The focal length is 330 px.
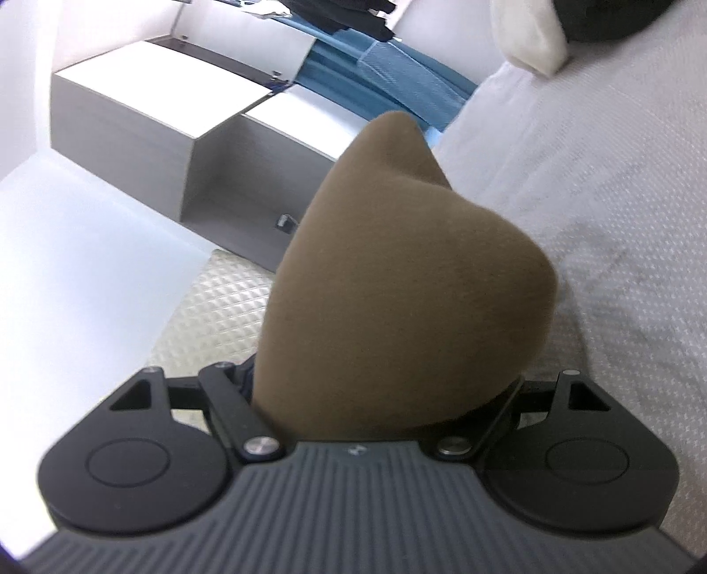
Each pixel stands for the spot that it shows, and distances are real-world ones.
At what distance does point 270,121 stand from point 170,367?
1266mm

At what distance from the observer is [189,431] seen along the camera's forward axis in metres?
0.06

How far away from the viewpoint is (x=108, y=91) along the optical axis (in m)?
1.07

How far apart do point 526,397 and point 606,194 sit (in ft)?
0.68

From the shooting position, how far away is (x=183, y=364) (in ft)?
3.50

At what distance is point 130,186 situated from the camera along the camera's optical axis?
1353 mm

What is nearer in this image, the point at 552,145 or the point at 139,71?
the point at 552,145

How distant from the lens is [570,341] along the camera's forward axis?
7.08 inches

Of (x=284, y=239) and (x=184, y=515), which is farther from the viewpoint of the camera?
(x=284, y=239)

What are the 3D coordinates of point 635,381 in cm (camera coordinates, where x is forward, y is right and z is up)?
(12.5, 14.7, -5.4)

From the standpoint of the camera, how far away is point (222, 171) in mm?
1672

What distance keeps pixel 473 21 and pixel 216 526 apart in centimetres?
230.6

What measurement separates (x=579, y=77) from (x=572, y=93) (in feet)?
0.09

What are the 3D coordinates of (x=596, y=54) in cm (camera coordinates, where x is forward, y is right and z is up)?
(23.5, 27.2, 26.2)

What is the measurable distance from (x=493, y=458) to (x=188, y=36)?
2835 millimetres

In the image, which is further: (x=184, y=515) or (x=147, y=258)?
(x=147, y=258)

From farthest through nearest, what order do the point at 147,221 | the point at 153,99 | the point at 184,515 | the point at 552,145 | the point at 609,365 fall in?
the point at 147,221 → the point at 153,99 → the point at 552,145 → the point at 609,365 → the point at 184,515

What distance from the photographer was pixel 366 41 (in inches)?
65.21

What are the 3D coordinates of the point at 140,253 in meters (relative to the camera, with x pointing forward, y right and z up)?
(1.337, -1.059, 0.135)

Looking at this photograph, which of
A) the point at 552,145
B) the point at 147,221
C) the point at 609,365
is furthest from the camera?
the point at 147,221

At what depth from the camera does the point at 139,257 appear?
1.32 m

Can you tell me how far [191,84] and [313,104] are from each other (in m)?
0.80

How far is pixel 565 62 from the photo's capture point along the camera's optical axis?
293 mm
